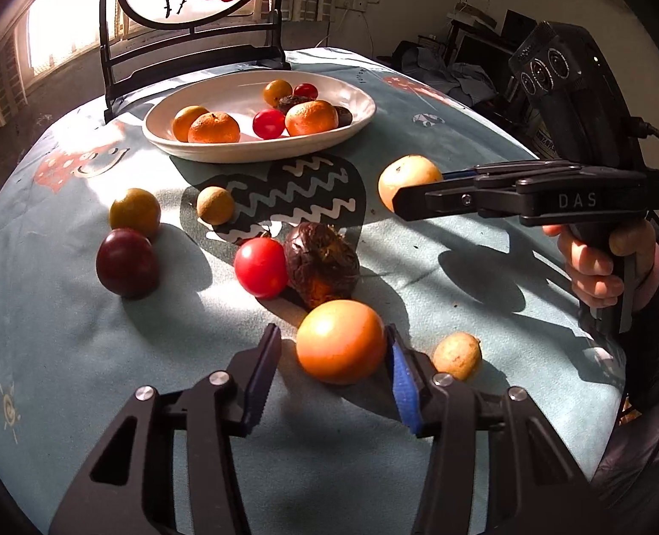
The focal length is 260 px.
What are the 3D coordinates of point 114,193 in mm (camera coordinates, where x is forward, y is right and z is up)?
(168, -193, 65)

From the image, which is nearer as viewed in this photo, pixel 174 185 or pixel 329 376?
pixel 329 376

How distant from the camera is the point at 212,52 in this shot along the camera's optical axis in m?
0.337

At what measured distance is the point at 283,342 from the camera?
12.5 cm

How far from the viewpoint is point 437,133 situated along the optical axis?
280 millimetres

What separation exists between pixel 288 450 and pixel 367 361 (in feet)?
0.180

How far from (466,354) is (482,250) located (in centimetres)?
10.7

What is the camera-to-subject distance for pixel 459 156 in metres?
0.262

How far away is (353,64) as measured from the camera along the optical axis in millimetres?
460

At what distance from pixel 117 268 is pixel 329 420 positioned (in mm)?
132

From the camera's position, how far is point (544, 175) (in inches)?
2.97

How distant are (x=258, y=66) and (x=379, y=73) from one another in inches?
10.81

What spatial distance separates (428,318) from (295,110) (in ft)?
0.611

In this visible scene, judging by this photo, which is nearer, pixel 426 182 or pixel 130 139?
pixel 426 182

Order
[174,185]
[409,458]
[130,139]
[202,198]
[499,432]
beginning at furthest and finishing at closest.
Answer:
[130,139] > [174,185] > [202,198] > [409,458] > [499,432]

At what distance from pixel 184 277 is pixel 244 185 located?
0.281 ft

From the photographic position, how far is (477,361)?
0.349ft

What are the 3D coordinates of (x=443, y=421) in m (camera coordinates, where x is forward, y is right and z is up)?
(0.057, 0.031, -0.042)

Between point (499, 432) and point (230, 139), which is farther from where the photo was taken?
point (230, 139)

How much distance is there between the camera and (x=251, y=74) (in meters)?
0.296

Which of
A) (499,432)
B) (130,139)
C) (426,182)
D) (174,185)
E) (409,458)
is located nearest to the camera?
(499,432)

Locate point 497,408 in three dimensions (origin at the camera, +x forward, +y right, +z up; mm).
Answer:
(62, 54, -46)

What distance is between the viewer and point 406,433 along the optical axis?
10.3cm
